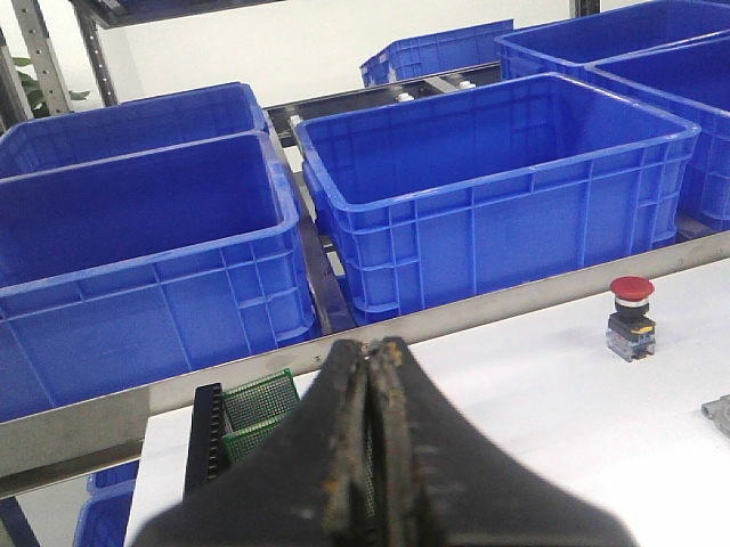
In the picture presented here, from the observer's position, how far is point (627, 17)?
120.7 centimetres

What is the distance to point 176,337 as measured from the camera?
0.582 metres

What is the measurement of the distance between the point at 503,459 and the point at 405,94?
1.502 metres

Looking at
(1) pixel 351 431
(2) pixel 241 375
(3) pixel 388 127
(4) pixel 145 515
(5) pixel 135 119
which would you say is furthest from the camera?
(5) pixel 135 119

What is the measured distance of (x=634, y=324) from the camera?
21.38 inches

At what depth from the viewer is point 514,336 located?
2.053 feet

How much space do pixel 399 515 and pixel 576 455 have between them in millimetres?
435

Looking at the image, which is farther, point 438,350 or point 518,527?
point 438,350

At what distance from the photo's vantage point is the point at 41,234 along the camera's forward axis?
79.0 centimetres

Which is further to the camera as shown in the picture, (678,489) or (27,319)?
(27,319)

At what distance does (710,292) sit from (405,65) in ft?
4.532

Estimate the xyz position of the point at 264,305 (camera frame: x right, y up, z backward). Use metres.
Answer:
(-0.107, -0.061, -0.589)

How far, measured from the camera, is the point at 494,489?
0.211 ft

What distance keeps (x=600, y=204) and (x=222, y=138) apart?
51.0cm

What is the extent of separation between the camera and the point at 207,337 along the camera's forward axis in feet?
1.942

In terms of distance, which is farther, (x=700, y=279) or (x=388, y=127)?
(x=388, y=127)

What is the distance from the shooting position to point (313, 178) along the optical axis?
682 mm

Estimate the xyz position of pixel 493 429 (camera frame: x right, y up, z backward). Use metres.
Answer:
(0.114, -0.161, -0.501)

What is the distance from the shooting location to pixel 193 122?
3.553 feet

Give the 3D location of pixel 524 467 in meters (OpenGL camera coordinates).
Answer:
(0.020, -0.028, -0.071)

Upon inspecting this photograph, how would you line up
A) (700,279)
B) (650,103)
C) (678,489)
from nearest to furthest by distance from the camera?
(678,489), (700,279), (650,103)

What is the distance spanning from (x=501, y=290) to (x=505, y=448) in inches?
8.50

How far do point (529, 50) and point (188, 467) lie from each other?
94.3cm
